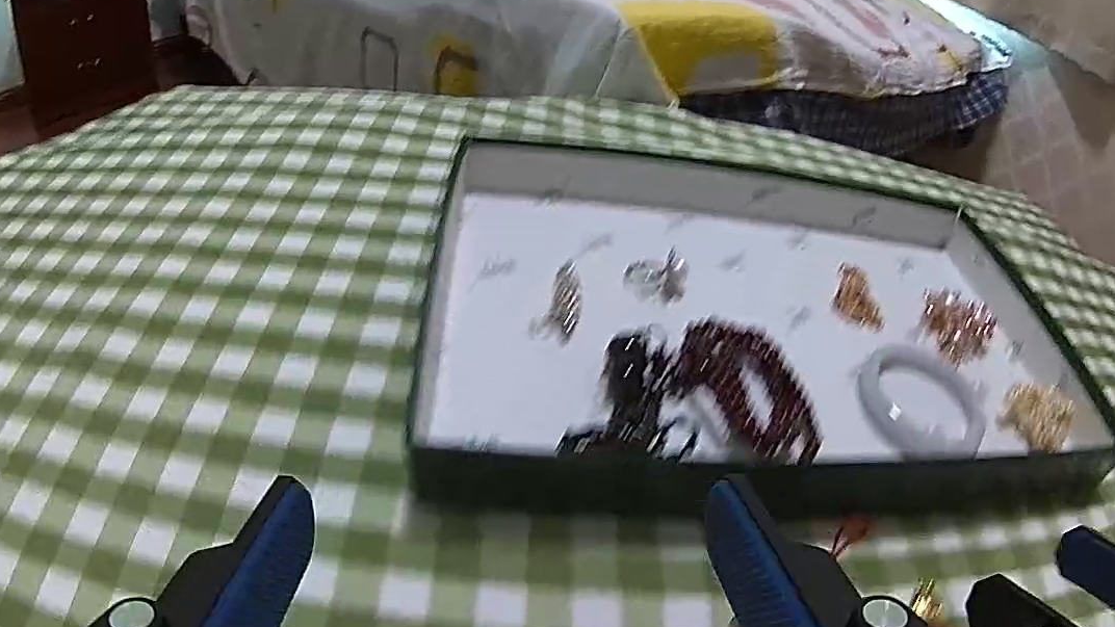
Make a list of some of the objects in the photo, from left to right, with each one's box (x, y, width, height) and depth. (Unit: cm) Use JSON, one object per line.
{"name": "silver jewelry", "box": [530, 260, 52, 84], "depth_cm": 27.7}
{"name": "silver jewelry", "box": [623, 250, 66, 54], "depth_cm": 30.5}
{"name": "dark beaded bracelet", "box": [670, 319, 152, 146], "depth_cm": 25.0}
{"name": "small gold jewelry", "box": [832, 264, 52, 67], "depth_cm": 30.5}
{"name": "white ring", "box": [858, 345, 128, 113], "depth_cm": 23.0}
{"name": "small gold jewelry", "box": [920, 290, 76, 76], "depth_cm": 28.2}
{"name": "small gold jewelry", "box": [999, 383, 78, 70], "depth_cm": 22.9}

